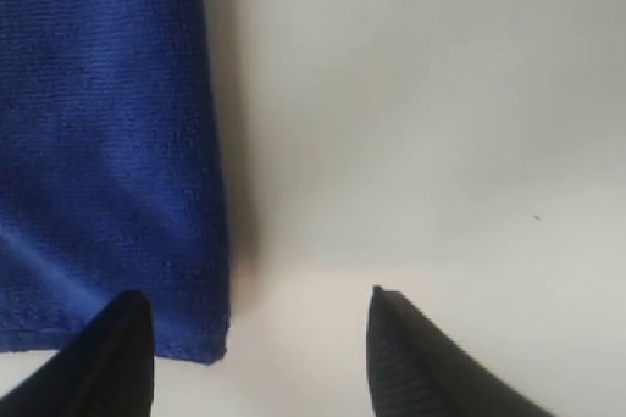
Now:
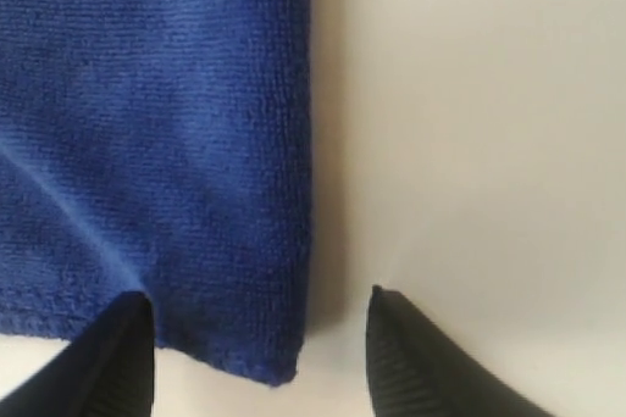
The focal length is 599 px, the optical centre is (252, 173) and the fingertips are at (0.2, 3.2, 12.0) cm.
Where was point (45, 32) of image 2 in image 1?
out of view
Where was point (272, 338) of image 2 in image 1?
[205, 326]
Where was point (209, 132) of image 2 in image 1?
[133, 160]
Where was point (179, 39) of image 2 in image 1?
[98, 83]
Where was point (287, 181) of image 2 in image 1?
[204, 196]
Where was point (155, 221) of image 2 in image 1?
[93, 241]
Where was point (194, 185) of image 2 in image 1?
[125, 207]
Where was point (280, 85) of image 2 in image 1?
[190, 119]
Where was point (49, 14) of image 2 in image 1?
out of view
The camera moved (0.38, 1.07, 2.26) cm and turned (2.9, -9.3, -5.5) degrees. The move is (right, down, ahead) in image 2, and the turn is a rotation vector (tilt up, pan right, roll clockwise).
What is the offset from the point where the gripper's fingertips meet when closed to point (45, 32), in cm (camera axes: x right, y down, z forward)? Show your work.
In image 1: out of view, so can't triangulate
Depth: about 12.4 cm
Right of the camera = (x - centre x) * depth / focal length = (45 - 252) * 12.4 / 599 = -4.3 cm
Down from the camera = (y - centre y) * depth / focal length = (32 - 173) * 12.4 / 599 = -2.9 cm
Offset = (right, down, depth) - fingertips = (-4.3, -2.9, 12.4) - (0.2, 3.2, 12.0) = (-4.5, -6.1, 0.4) cm
If I closed now, would that point be between the fingertips? no
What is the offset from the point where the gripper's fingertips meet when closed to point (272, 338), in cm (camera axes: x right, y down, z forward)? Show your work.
In image 1: (205, 326)
Lens distortion: small
With the camera's turn undone = (205, 326) rotated by (-2.9, 9.3, 5.5) degrees = (286, 358)
Disparity in y = 358 - 338 = 20 px
Pixels from centre = 358 - 173 = 185 px
Depth = (focal length * move down - pixels from centre * move ahead) / disparity = (599 * 1.07 - 185 * 2.26) / 20 = (640.93 - 418.1) / 20 = 222.83 / 20 = 11.1 cm
Right of the camera = (x - centre x) * depth / focal length = (272 - 252) * 11.1 / 599 = 0.4 cm
Down from the camera = (y - centre y) * depth / focal length = (338 - 173) * 11.1 / 599 = 3.1 cm
Offset = (right, down, depth) - fingertips = (0.4, 3.1, 11.1) - (0.2, 3.2, 12.0) = (0.2, -0.1, -0.9) cm
If I closed now, would that point be between the fingertips? yes
